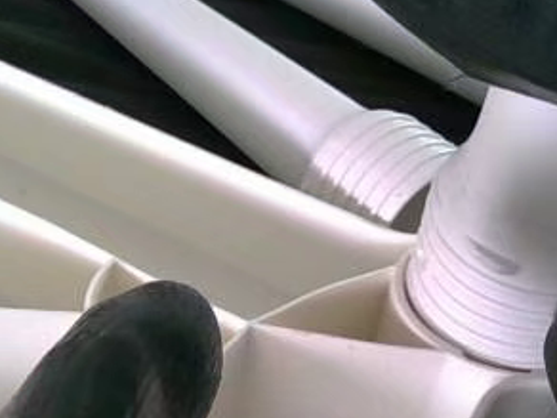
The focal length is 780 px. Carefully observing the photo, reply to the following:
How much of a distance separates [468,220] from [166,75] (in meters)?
0.170

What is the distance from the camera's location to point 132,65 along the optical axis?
1.163 ft

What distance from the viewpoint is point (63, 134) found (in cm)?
26.1

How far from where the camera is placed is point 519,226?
17.9 cm

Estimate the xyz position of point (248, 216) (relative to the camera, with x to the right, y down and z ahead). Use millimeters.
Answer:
(-9, 3, 239)

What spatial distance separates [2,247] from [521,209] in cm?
13.3

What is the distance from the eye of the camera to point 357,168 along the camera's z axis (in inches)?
9.42

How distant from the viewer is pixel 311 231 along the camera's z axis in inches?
9.09

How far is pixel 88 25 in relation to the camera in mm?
383

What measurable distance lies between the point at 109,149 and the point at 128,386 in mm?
191

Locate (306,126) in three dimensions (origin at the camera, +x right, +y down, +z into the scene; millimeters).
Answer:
(10, -27, 259)

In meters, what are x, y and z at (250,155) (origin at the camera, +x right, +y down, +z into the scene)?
(-0.009, -0.018, 0.280)

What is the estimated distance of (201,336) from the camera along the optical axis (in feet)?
0.308

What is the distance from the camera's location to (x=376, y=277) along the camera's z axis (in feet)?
0.676

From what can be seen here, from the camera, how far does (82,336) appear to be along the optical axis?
7.7 centimetres

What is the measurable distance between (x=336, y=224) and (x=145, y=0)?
17.2 cm

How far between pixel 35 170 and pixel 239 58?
0.087 m
